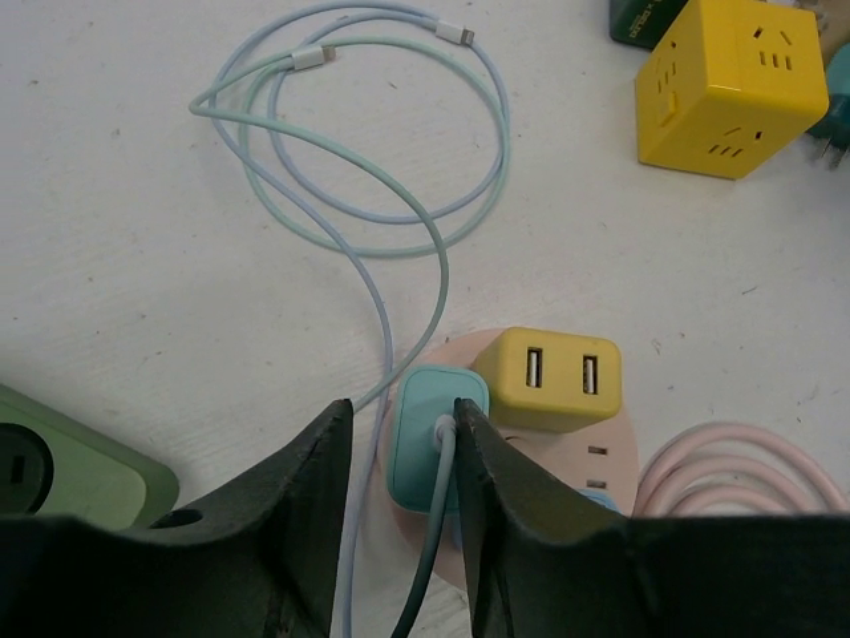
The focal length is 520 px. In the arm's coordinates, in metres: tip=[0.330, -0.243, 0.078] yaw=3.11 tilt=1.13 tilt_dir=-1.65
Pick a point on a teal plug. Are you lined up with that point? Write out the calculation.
Teal plug: at (429, 388)
Spot straight below the gripper: (404, 408)
Gap right in the image ≈ 0.007 m
Gap up in the image ≈ 0.005 m
Image right, in the arm's axes = (cos(yaw), sin(yaw)) = (cos(3.11), sin(3.11)) = (-1.000, 0.032)
Image up, in the arm's axes = (-sin(yaw), cos(yaw)) = (-0.032, -1.000)
Move = gap right * image right + gap up * image up = 0.007 * (-1.000, 0.032) + 0.005 * (-0.032, -1.000) = (-0.007, -0.005) m
New position = tip + move = (0.330, -0.243) + (-0.007, -0.005) = (0.323, -0.248) m
Distance to move = sqrt((-0.007)^2 + (-0.005)^2) = 0.009 m
Lined up (within 0.02 m)? 0.009 < 0.02, so yes
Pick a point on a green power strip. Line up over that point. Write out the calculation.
Green power strip: at (60, 468)
Spot straight below the gripper: (404, 408)
Gap right in the image ≈ -0.113 m
Gap up in the image ≈ -0.017 m
Image right, in the arm's axes = (cos(yaw), sin(yaw)) = (cos(3.11), sin(3.11)) = (-1.000, 0.032)
Image up, in the arm's axes = (-sin(yaw), cos(yaw)) = (-0.032, -1.000)
Move = gap right * image right + gap up * image up = -0.113 * (-1.000, 0.032) + (-0.017) * (-0.032, -1.000) = (0.114, 0.013) m
New position = tip + move = (0.330, -0.243) + (0.114, 0.013) = (0.444, -0.230) m
Distance to move = sqrt(0.114^2 + 0.013^2) = 0.115 m
Lined up to begin with (within 0.02 m)? 0.115 >= 0.02, so no
